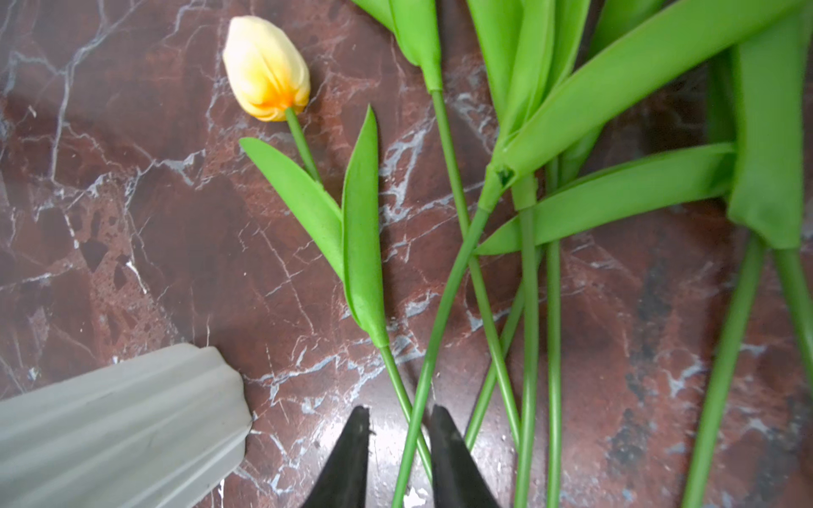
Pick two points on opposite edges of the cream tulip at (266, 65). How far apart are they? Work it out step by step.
Real size: about 3.5 cm
Endpoints: (230, 83), (297, 50)
Size in the image = sqrt((297 - 230)^2 + (83 - 50)^2) = 75 px
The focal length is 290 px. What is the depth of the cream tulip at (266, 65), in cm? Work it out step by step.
Depth = focal length * real size / size in the image = 290 * 3.5 / 75 = 13.5 cm
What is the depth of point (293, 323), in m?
0.162
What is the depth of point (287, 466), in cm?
16.7
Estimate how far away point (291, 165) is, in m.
0.140
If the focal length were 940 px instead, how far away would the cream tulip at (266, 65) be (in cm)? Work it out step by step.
Depth = focal length * real size / size in the image = 940 * 3.5 / 75 = 43.9 cm
